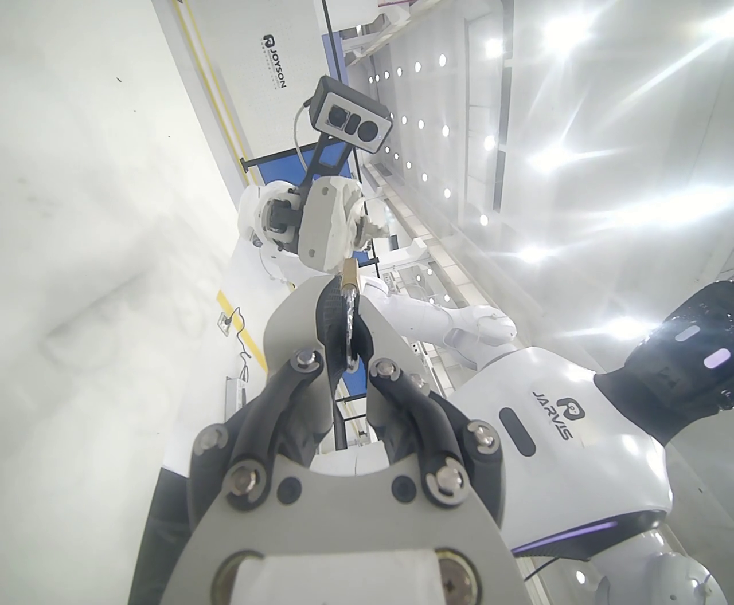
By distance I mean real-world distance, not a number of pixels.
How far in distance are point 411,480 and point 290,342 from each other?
0.197 ft

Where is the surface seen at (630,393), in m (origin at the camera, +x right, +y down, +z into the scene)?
(0.426, 0.141, 0.398)

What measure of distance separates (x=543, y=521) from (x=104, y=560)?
18.47 inches

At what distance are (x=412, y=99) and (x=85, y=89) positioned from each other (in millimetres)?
7828

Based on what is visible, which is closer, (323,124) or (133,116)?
(323,124)

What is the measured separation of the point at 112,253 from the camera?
0.27 m

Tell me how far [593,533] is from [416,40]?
25.291ft

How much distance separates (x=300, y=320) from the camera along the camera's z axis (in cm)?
10.8

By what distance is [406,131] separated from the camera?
273.22 inches

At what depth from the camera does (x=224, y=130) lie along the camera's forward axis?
2.64m

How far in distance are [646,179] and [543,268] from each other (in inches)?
73.06

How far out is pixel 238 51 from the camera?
2261 millimetres

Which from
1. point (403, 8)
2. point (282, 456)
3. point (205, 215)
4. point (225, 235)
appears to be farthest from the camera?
point (403, 8)

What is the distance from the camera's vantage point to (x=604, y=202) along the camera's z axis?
120.31 inches

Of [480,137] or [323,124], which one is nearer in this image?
[323,124]

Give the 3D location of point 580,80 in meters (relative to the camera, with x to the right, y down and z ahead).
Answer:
(2.528, -2.513, 2.828)

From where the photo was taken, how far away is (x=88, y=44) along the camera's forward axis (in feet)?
0.86

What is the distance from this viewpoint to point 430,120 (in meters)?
5.98

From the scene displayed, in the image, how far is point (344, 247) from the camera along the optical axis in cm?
16.6

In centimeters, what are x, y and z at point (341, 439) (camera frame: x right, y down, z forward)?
(-13.0, 118.9, 236.6)

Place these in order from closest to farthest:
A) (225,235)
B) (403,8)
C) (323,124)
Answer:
(323,124)
(225,235)
(403,8)

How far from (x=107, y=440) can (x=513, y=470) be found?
0.47 meters

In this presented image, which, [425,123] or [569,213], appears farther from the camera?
[425,123]
